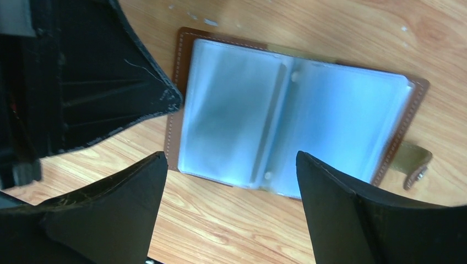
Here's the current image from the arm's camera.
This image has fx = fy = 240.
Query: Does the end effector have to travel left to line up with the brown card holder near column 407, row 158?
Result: no
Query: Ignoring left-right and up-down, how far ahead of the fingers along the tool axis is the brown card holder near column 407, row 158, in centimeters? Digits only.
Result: 0.9
